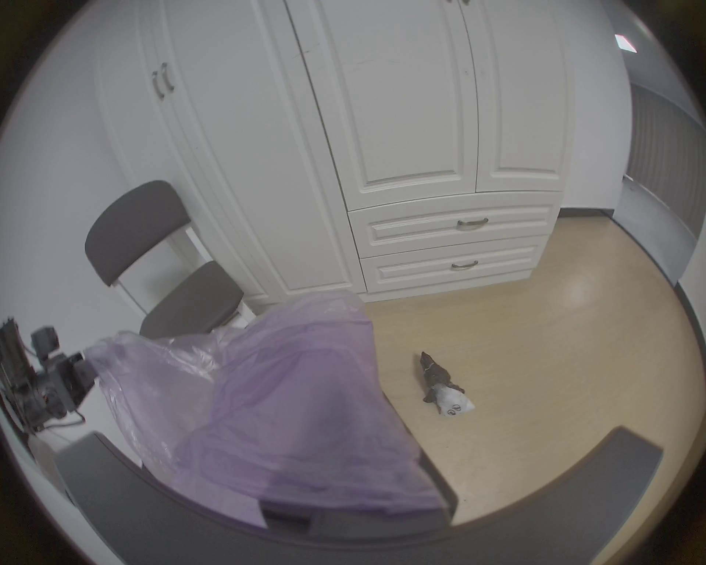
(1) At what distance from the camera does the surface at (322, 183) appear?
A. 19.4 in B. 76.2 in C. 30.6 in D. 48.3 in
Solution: A
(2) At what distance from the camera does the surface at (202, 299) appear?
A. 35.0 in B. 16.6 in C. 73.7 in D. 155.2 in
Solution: B
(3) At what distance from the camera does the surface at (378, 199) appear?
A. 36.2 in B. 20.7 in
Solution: B
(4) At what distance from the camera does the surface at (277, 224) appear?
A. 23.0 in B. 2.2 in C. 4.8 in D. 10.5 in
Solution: A
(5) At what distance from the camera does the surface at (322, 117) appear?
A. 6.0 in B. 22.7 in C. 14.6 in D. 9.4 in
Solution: C
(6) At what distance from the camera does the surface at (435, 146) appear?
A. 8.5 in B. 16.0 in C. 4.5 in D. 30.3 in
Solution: B
